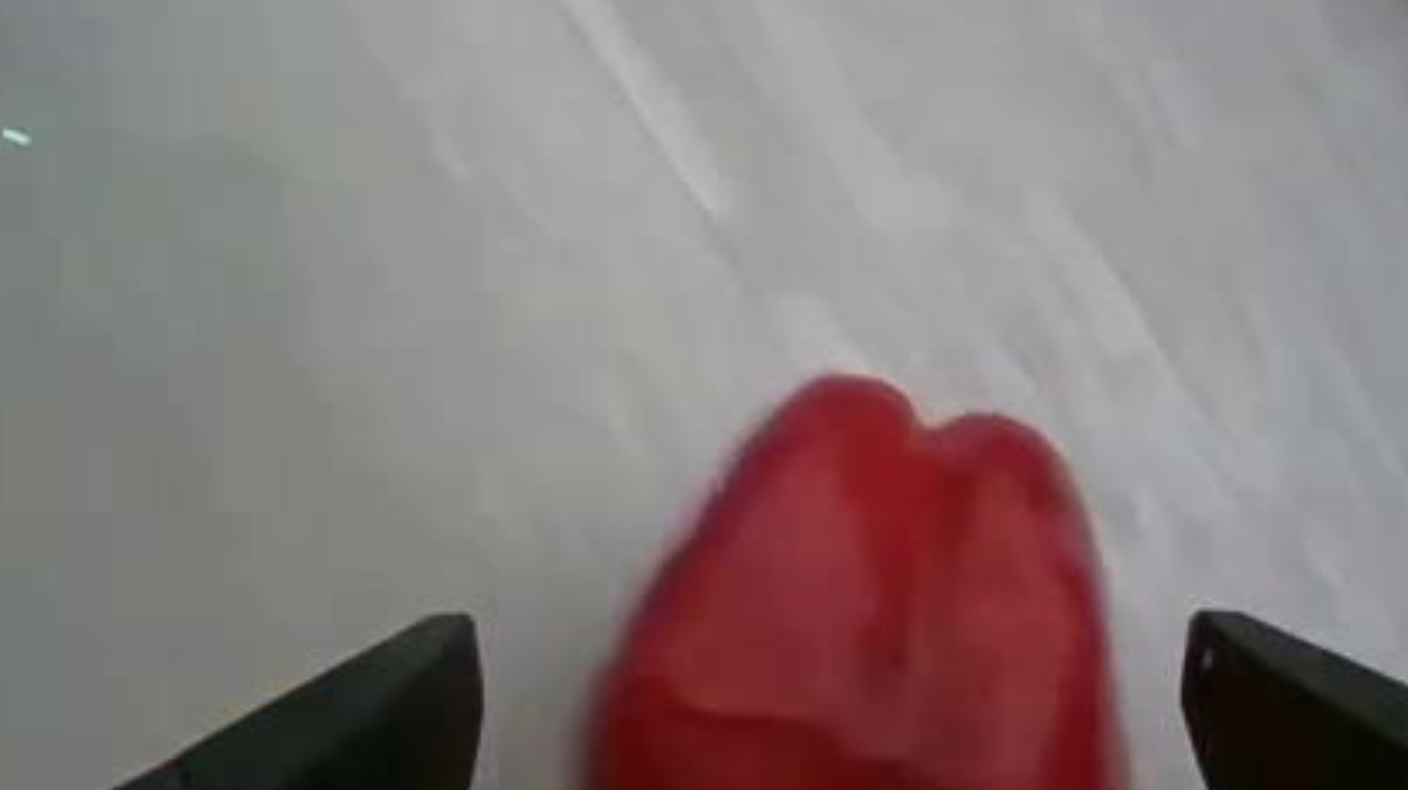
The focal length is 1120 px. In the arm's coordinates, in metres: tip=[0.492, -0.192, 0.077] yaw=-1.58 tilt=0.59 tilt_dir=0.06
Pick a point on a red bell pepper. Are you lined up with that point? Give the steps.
Red bell pepper: at (863, 705)
Going straight down, the gripper lands at: (831, 675)
Error right in the picture ≈ 0.003 m
Error up in the picture ≈ -0.004 m
Picture right, in the arm's axes = (cos(yaw), sin(yaw)) = (cos(-1.58), sin(-1.58)) = (-0.009, -1.000)
Picture up, in the arm's axes = (-sin(yaw), cos(yaw)) = (1.000, -0.009)
Move = error right * picture right + error up * picture up = 0.003 * (-0.009, -1.000) + (-0.004) * (1.000, -0.009) = (-0.004, -0.003) m
Target = tip + move = (0.492, -0.192) + (-0.004, -0.003) = (0.488, -0.195) m
Length of the move = sqrt((-0.004)^2 + (-0.003)^2) = 0.005 m
Lined up (within 0.02 m)? 0.005 < 0.02, so yes
